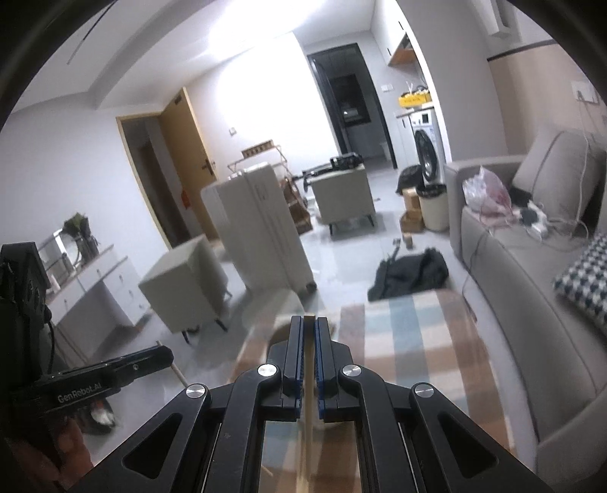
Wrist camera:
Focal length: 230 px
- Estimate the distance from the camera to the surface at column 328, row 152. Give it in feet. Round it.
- 9 ft
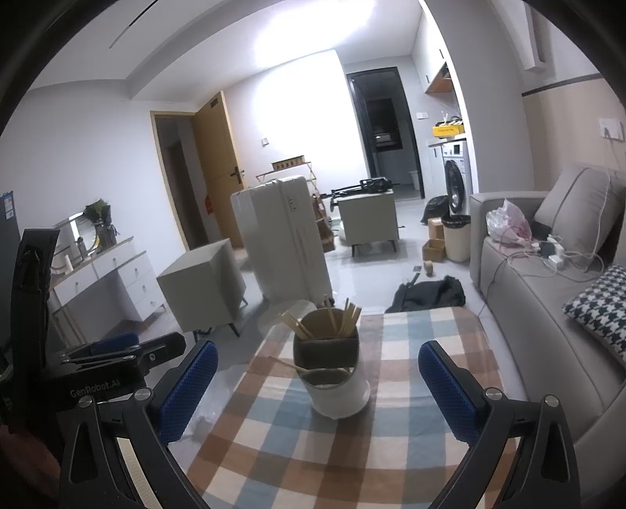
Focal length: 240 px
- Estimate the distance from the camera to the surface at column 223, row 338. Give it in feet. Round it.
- 4 ft
